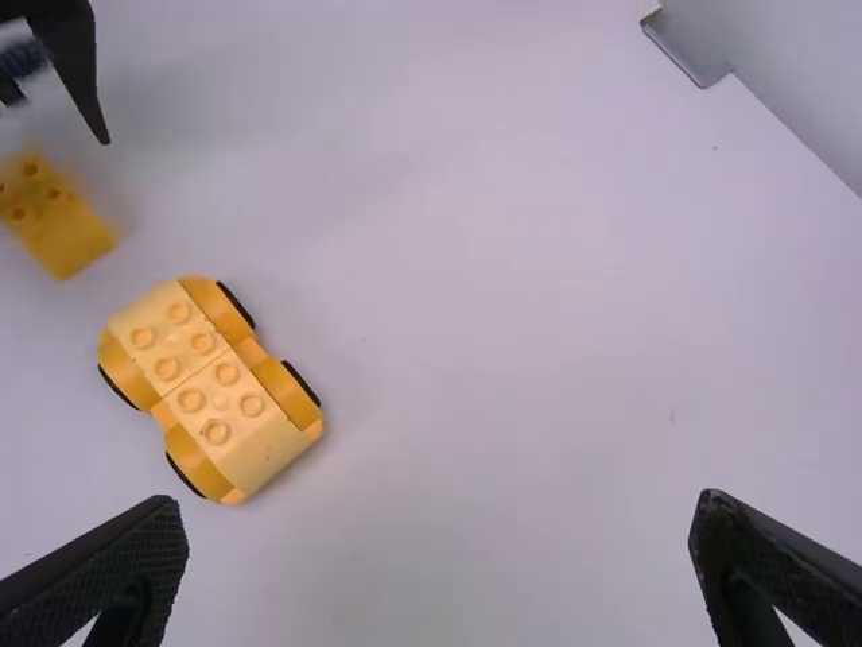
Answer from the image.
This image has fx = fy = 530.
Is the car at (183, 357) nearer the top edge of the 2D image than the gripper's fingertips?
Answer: yes
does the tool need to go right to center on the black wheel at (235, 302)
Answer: no
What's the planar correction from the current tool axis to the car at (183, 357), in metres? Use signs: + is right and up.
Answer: -0.098, -0.026
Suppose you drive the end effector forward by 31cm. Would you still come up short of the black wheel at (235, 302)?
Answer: no
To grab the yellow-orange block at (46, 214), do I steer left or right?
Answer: left
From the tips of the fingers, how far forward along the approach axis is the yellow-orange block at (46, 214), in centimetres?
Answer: 16.2
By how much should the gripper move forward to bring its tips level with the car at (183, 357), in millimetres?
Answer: 109
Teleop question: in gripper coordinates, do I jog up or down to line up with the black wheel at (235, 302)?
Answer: down
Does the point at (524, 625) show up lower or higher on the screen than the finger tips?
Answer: lower
